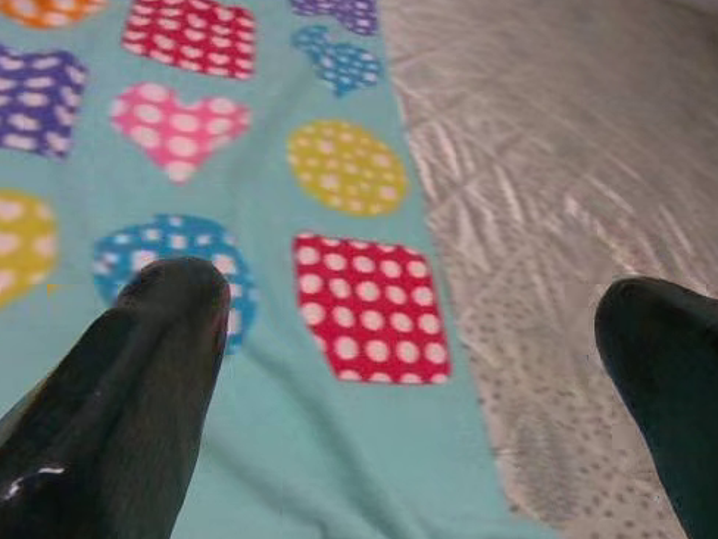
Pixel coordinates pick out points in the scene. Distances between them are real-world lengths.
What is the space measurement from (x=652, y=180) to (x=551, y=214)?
27.9 cm

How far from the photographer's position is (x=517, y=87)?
3.037 ft

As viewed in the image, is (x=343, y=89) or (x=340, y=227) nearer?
(x=340, y=227)

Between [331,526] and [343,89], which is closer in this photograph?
[331,526]

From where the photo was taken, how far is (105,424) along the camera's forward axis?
6.2cm

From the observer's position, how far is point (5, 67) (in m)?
0.538

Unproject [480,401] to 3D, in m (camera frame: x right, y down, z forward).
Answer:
(0.108, 0.116, 0.529)

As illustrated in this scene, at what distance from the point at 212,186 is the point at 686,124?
0.979 m

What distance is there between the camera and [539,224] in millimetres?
728

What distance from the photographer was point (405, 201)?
647mm

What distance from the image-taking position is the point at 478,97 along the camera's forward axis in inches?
33.77

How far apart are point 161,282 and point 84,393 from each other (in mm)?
28

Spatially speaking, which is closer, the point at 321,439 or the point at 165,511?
the point at 165,511

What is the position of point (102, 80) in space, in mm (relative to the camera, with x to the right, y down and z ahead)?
(-242, -179, 577)

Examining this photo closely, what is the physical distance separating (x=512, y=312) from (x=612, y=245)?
0.778ft

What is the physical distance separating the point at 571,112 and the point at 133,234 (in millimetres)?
735

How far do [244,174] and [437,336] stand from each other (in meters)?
0.236

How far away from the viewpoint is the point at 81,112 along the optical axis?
0.542 metres

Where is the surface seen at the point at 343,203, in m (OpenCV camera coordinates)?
(-0.014, -0.065, 0.606)

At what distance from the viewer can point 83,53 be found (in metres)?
0.588

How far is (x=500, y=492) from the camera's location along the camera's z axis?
1.571 feet

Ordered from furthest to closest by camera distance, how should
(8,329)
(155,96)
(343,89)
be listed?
(343,89)
(155,96)
(8,329)

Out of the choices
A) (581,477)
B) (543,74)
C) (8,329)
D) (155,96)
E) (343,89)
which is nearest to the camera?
(8,329)
